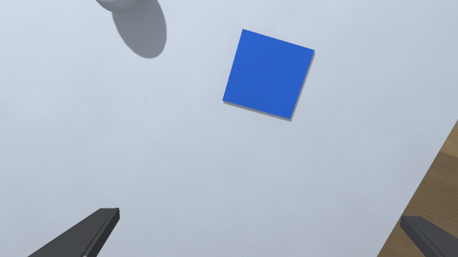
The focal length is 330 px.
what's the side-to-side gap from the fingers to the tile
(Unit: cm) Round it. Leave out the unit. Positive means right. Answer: 2
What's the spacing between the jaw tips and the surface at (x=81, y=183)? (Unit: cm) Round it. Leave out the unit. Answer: 28
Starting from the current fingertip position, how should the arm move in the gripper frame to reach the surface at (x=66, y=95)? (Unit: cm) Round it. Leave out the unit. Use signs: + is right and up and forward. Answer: [-17, 1, 20]
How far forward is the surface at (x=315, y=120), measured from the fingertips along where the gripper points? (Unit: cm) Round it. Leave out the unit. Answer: 21
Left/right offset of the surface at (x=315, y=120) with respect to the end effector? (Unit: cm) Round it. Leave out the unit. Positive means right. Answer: 7
